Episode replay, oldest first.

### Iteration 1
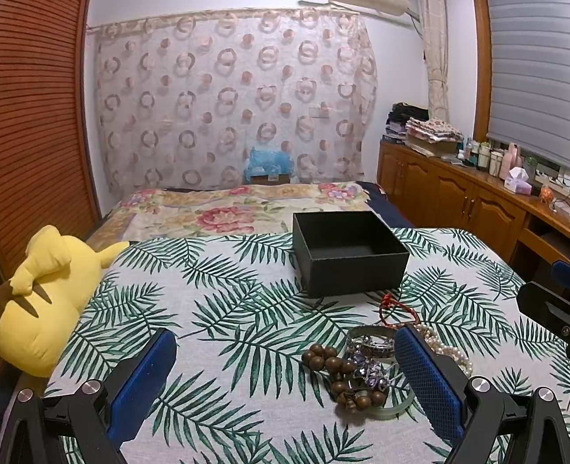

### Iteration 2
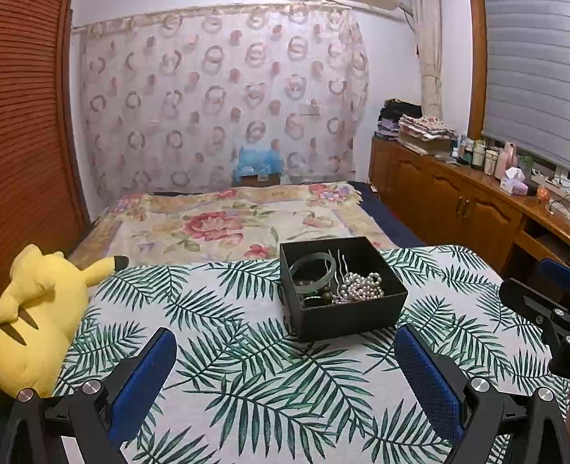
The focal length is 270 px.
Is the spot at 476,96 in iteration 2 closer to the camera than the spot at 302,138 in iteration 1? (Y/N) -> Y
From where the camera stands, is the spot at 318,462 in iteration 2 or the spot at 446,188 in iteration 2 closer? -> the spot at 318,462 in iteration 2
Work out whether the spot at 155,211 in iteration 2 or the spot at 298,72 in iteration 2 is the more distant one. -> the spot at 298,72 in iteration 2
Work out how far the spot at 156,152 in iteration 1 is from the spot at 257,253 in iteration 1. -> 197 centimetres
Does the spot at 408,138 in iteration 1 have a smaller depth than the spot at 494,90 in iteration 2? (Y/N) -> N
